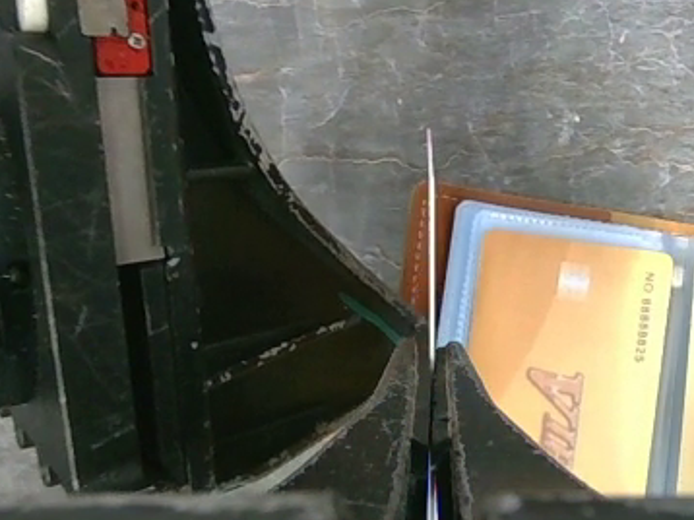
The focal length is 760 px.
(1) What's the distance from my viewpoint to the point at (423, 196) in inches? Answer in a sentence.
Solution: Relative to the camera, the point at (423, 196) sits at a depth of 9.4 inches.
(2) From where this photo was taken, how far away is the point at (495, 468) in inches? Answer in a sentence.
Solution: Looking through the camera, the point at (495, 468) is about 3.3 inches away.
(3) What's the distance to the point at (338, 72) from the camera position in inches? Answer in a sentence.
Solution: From the lens, the point at (338, 72) is about 10.2 inches away.
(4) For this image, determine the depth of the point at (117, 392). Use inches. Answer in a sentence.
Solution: The z-distance from the camera to the point at (117, 392) is 4.9 inches.
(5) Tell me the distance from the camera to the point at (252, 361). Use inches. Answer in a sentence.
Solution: From the lens, the point at (252, 361) is about 6.3 inches away.
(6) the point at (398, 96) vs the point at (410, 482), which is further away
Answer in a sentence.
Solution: Looking at the point at (398, 96) and the point at (410, 482), the one further back is the point at (398, 96).
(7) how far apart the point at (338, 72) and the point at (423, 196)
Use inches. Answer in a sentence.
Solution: Measured point to point, the point at (338, 72) and the point at (423, 196) are 2.2 inches apart.
